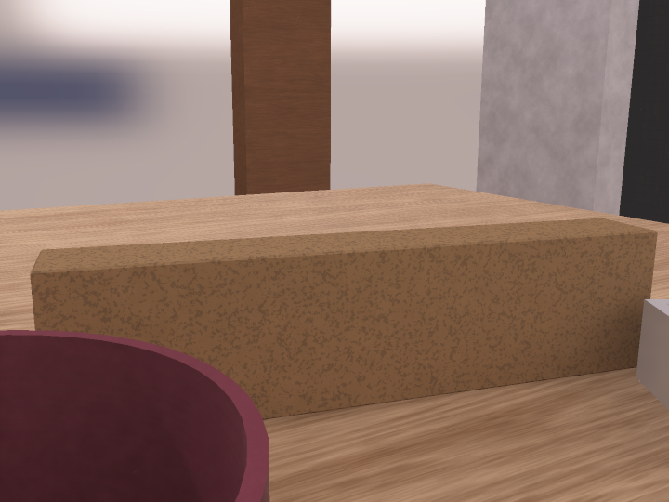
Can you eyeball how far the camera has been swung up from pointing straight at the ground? 78 deg
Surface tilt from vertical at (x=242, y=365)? 0 deg
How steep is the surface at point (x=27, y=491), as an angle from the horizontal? 86 deg
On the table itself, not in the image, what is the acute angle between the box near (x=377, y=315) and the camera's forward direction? 72 deg
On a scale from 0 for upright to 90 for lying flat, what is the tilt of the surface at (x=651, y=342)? 0 deg
